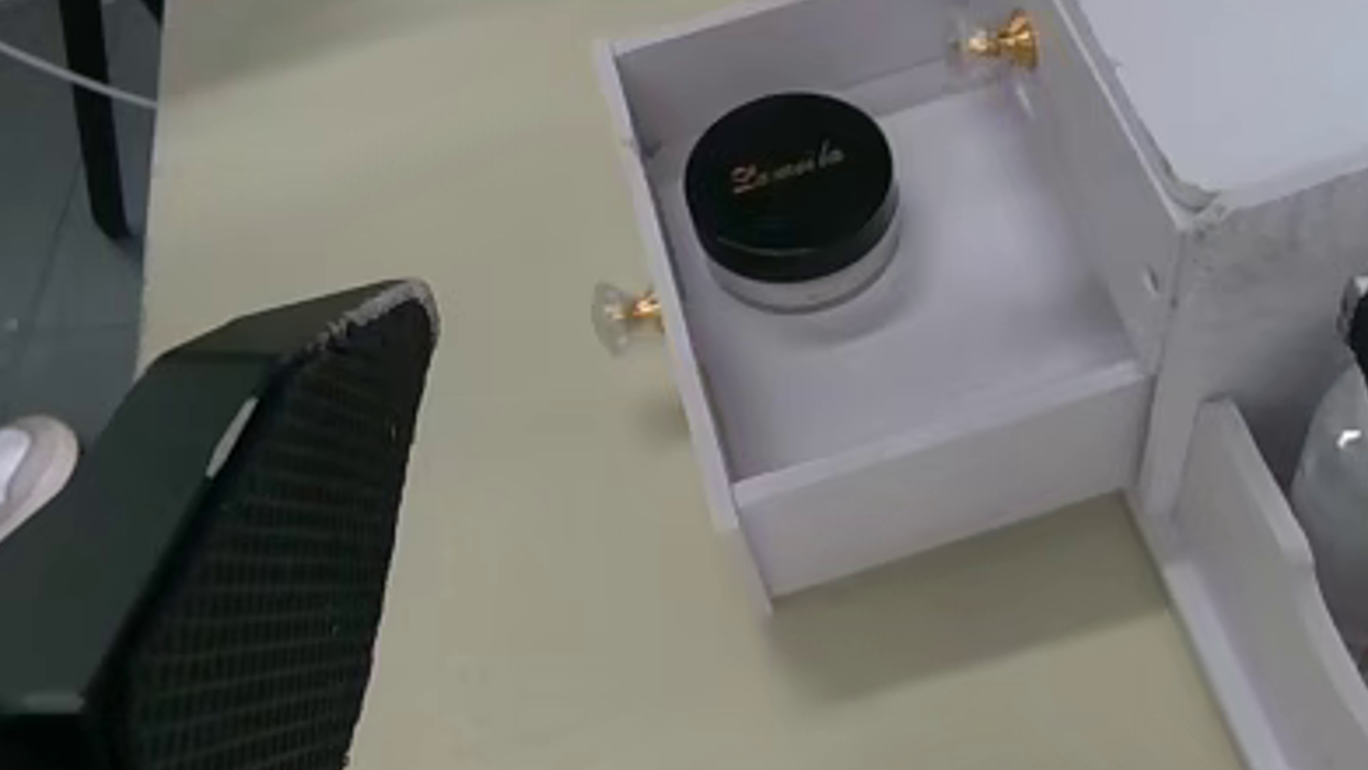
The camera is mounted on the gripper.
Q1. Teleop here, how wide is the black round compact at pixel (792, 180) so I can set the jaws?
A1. about 2 inches

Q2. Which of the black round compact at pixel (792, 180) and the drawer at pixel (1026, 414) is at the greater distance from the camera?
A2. the black round compact

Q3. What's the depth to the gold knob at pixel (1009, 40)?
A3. about 12 inches

